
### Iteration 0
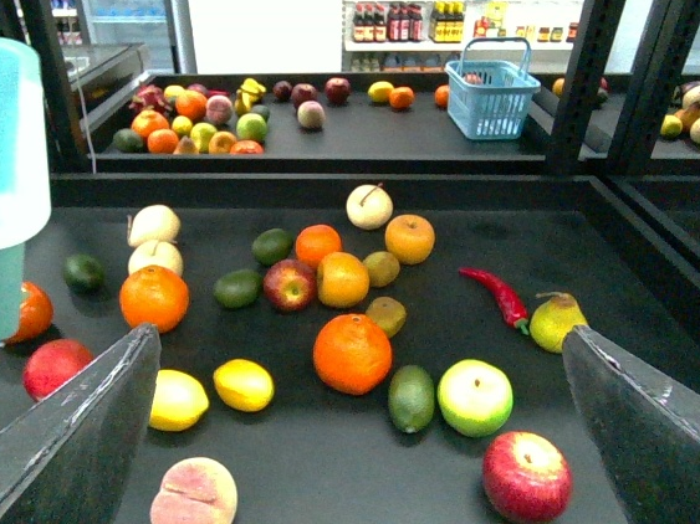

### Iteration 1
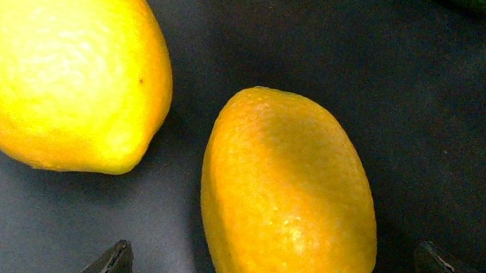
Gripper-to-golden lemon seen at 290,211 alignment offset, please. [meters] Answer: 0.004 right, 0.017 up
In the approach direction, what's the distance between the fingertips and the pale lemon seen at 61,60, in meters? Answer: 0.014
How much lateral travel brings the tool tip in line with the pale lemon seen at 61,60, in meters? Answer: 0.054 left
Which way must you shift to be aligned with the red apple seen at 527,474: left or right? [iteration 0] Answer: right
